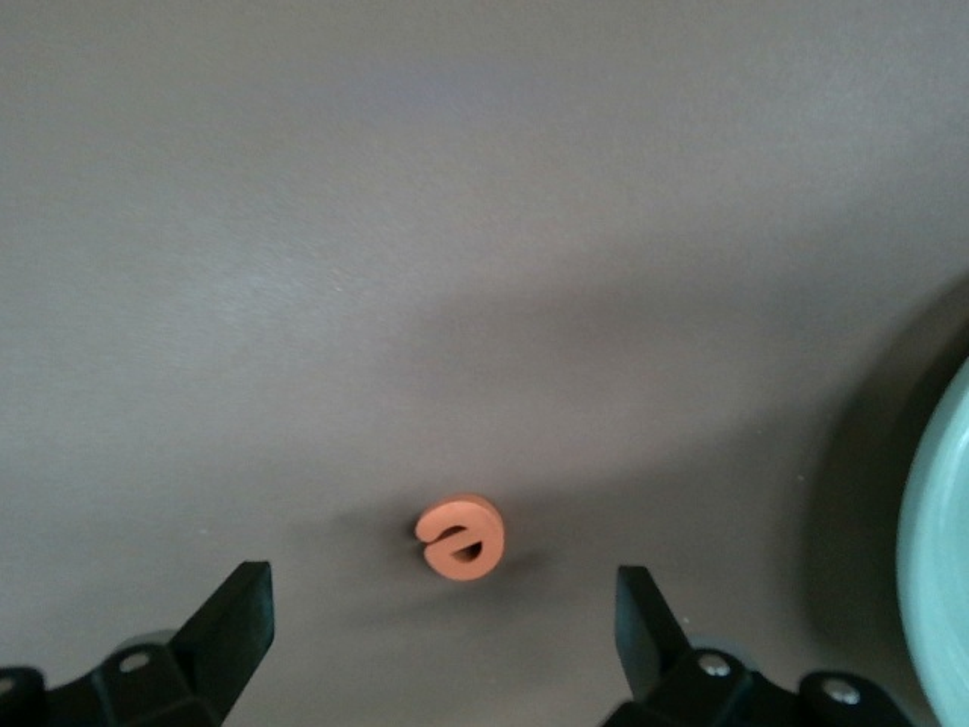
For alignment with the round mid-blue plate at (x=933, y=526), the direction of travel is right.
